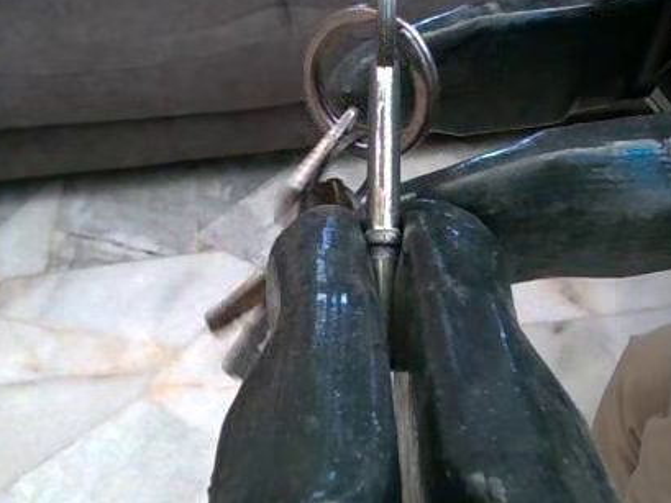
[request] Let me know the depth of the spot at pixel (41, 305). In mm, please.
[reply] Depth: 1180 millimetres.
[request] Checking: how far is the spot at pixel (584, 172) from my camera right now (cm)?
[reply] Maybe 11.4 centimetres.
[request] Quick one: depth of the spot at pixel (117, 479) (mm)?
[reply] Estimated at 967 millimetres.
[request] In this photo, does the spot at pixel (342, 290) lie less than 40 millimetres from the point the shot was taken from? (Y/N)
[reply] N
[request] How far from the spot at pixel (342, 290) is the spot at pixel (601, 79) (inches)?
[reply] The distance is about 4.5 inches.
